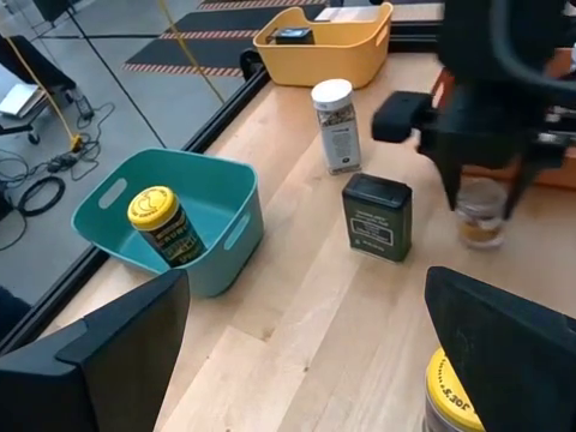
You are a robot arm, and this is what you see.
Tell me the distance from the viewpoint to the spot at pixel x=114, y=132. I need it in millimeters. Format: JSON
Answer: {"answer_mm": 2459}
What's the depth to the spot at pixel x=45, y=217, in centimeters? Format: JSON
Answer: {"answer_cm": 203.8}
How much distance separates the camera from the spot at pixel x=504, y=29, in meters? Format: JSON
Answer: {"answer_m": 0.209}
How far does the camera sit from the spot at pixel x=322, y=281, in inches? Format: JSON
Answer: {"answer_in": 15.6}
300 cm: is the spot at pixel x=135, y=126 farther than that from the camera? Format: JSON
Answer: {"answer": false}
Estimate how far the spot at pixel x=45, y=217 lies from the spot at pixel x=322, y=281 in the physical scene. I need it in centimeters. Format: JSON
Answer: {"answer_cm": 213.5}
